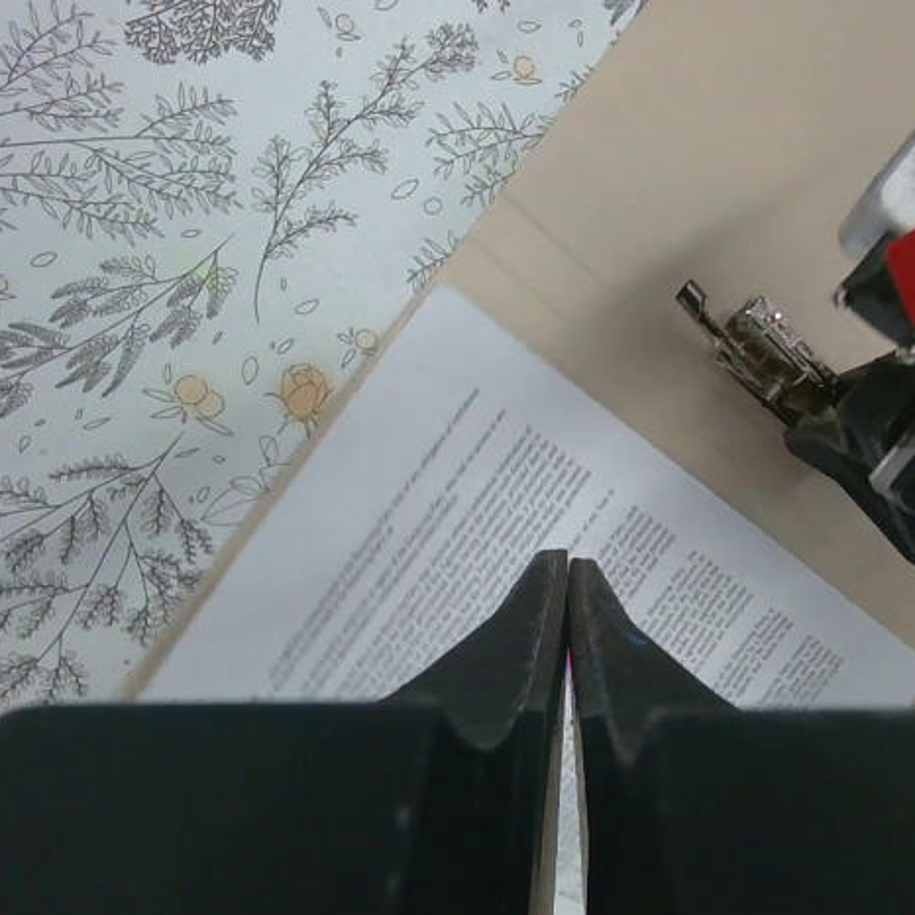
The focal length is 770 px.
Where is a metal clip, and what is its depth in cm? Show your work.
Position in the image: (756, 344)
Edge pixels: (693, 282), (822, 411)
Span in pixels = sqrt((822 - 693)^2 + (411 - 282)^2) = 182 px
True span: about 7.5 cm
Distance = focal length * true span / span in pixels = 770 * 7.5 / 182 = 31.7 cm
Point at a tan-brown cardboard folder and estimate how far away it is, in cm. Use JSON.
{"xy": [713, 156], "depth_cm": 30.7}
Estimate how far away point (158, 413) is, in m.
0.271
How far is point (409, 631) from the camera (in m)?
0.306
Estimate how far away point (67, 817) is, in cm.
3.0
